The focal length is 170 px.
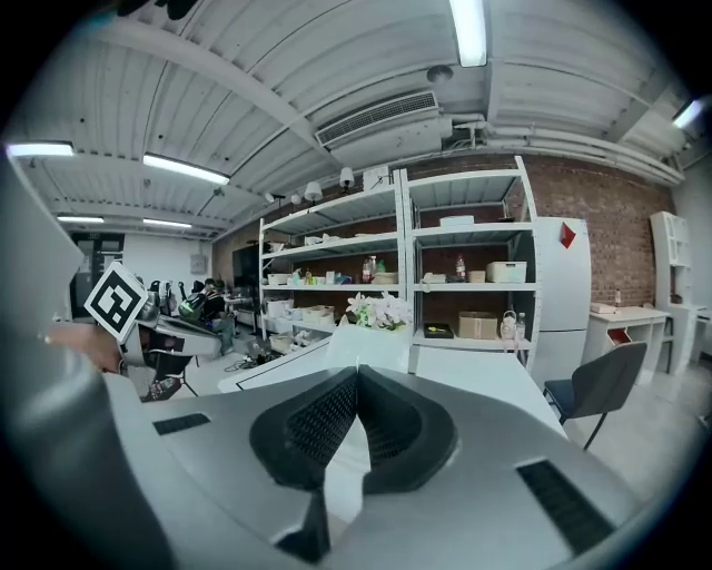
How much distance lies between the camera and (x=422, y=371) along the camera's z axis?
0.475 meters

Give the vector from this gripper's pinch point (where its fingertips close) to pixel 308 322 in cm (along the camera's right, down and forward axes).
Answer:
(-54.0, 36.0, 169.8)

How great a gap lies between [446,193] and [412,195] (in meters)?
0.322

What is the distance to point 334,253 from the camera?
2084 mm

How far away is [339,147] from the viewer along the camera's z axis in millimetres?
1573

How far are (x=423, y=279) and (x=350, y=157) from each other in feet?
5.525

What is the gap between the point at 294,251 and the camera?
1.818 meters

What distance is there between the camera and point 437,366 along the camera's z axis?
48.9 centimetres

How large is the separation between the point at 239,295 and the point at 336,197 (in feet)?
8.950

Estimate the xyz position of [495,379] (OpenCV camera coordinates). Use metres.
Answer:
(0.390, 0.267, 0.363)

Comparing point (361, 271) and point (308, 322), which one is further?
point (361, 271)

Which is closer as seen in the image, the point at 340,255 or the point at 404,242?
the point at 404,242

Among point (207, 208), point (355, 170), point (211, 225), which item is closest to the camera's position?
point (355, 170)

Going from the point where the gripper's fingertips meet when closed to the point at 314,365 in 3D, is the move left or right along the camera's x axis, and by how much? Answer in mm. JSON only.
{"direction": "left", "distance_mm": 141}

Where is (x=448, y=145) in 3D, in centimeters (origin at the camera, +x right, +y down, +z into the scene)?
(104.7, -161.3, 147.4)

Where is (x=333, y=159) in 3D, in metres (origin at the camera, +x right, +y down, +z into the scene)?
(-0.325, -1.637, 1.896)

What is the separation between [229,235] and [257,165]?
2.880 m

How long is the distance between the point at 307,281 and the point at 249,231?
2827 mm

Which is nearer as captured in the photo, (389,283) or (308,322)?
(389,283)

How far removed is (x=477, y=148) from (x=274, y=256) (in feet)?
8.853

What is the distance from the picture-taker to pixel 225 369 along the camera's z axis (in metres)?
1.690

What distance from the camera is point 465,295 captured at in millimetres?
1587

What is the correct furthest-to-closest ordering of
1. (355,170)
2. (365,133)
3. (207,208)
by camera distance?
(207,208) → (355,170) → (365,133)

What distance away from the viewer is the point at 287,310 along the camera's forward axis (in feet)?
6.408

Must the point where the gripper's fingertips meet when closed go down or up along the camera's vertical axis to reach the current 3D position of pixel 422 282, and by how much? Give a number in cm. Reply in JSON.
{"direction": "up", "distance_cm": 7.4}

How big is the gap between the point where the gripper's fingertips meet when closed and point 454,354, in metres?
0.618

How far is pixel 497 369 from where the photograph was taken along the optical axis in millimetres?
409
